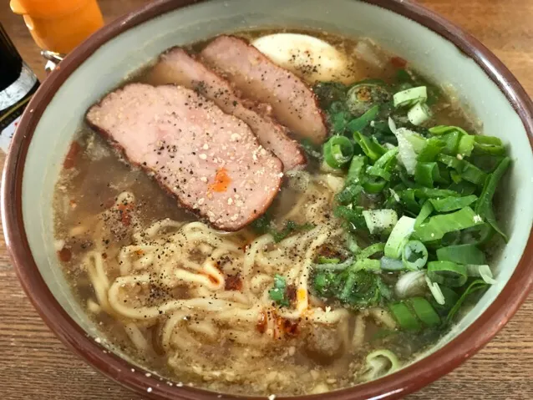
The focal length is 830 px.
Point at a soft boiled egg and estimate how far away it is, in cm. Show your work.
Location: (304, 56)
Opposite edges: (254, 40), (346, 70)
Size in the image = sqrt((346 - 254)**2 + (70 - 40)**2) = 97 px
True size ~ 4.2 cm
Distance from the camera = focal length * true size / size in the image = 830 * 4.2 / 97 = 35.9 cm
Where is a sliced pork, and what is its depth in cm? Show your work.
Location: (191, 150)
Opposite edges: (106, 97), (271, 200)
Size in the image = sqrt((271 - 106)**2 + (200 - 97)**2) = 195 px
True size ~ 7.9 cm
Distance from the camera = focal length * true size / size in the image = 830 * 7.9 / 195 = 33.6 cm
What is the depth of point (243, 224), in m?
0.321
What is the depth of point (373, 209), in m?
0.316
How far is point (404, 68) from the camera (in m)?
0.359
